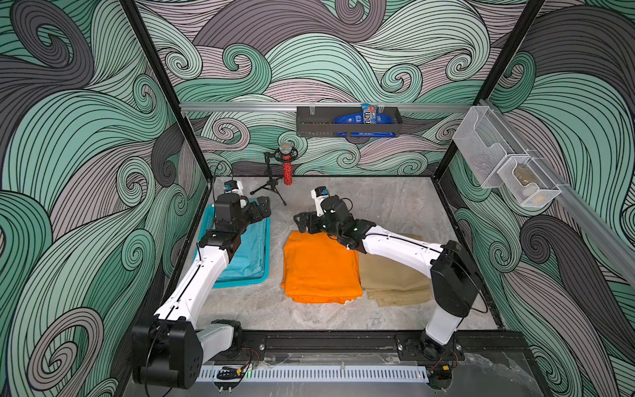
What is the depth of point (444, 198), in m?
1.210
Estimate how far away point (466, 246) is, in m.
1.035
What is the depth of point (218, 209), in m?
0.598
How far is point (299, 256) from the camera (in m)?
0.925
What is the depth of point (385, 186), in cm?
119.6
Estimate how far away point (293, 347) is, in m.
0.758
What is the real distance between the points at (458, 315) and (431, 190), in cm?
81.7
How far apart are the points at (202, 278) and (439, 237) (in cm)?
92.0
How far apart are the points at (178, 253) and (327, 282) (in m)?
0.636
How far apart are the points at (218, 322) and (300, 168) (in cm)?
78.3
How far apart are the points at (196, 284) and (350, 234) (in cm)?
37.2
